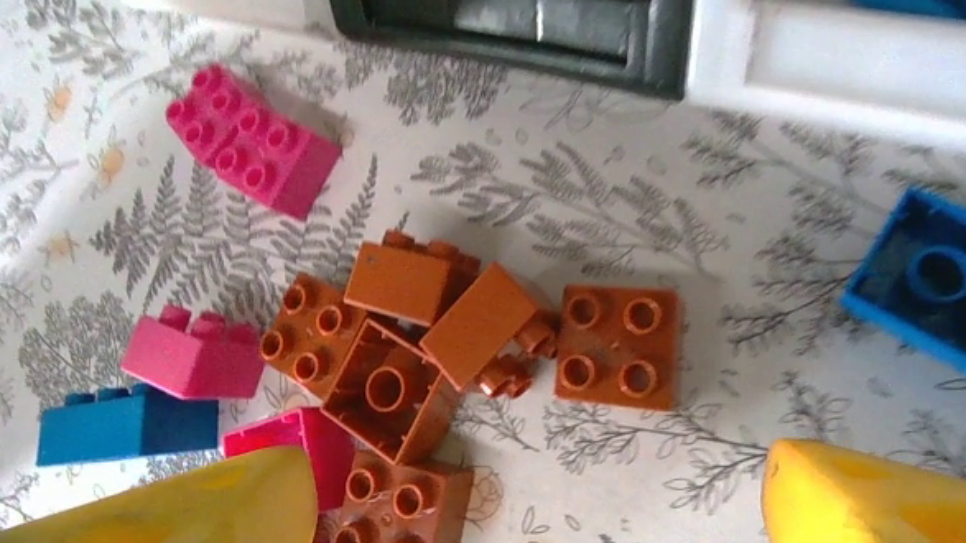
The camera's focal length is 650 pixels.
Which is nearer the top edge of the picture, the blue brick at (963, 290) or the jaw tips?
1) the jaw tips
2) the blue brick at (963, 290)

2

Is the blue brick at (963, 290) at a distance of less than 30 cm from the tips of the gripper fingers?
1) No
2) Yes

2

